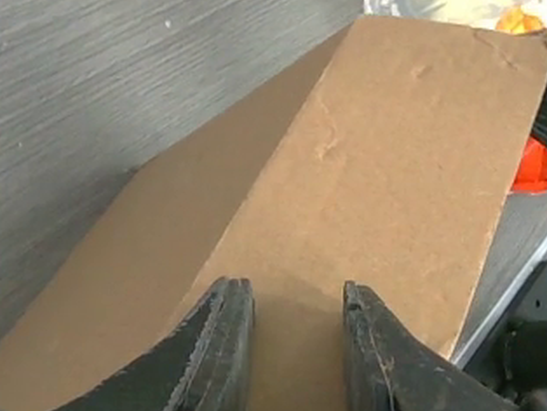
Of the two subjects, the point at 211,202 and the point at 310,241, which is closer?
the point at 310,241

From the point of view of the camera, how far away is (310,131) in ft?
0.601

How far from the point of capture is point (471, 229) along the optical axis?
161mm

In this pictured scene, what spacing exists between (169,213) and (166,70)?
17.2cm

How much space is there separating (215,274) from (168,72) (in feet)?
0.795

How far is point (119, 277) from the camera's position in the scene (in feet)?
0.738

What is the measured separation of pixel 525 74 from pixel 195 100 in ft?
0.764

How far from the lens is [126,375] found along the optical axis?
9.3cm

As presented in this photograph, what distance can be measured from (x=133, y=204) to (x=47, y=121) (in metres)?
0.076

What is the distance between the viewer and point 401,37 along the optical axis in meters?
0.201

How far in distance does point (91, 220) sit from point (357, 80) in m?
0.189

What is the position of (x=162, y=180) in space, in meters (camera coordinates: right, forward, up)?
(-0.044, 0.277, 0.010)

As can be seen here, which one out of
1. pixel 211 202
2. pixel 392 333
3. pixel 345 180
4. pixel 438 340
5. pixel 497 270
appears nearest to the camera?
pixel 392 333

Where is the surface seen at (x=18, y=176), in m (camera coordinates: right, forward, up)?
(-0.117, 0.321, 0.013)

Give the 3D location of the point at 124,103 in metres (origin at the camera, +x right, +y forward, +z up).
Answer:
(-0.077, 0.362, 0.053)

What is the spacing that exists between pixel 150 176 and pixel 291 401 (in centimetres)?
18.5

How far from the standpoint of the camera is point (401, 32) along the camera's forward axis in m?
0.202

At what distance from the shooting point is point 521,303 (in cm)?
52.5

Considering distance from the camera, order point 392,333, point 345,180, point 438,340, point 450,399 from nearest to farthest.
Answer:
point 450,399
point 392,333
point 438,340
point 345,180

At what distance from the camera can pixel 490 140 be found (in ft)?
0.576

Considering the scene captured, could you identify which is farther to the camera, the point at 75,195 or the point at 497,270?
the point at 497,270

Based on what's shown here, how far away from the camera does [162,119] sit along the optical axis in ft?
1.228

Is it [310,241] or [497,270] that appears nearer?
[310,241]
